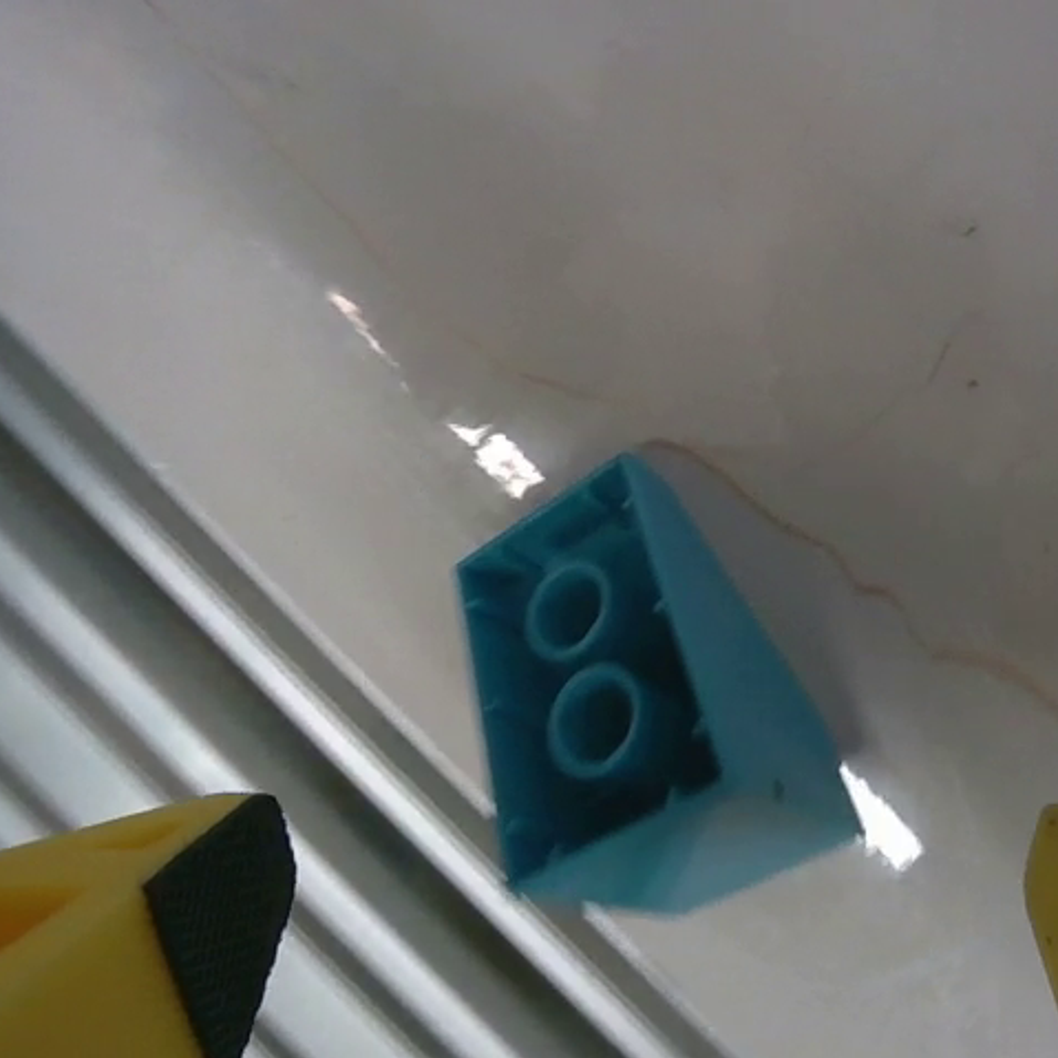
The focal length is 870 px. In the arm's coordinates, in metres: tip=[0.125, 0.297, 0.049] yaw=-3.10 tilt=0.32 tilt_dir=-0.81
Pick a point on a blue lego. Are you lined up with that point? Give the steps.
Blue lego: at (663, 756)
Going straight down, the gripper lands at: (655, 840)
Offset right in the image: about -0.001 m
Offset up in the image: about 0.006 m
Image right, in the arm's axes = (cos(yaw), sin(yaw)) = (cos(-3.10), sin(-3.10)) = (-0.999, -0.042)
Image up, in the arm's axes = (-sin(yaw), cos(yaw)) = (0.042, -0.999)
Move = offset right * image right + offset up * image up = -0.001 * (-0.999, -0.042) + 0.006 * (0.042, -0.999) = (0.001, -0.006) m
Target = tip + move = (0.125, 0.297) + (0.001, -0.006) = (0.126, 0.291) m
Length of the move = sqrt(0.001^2 + (-0.006)^2) = 0.006 m
Lined up (within 0.02 m)? 0.006 < 0.02, so yes
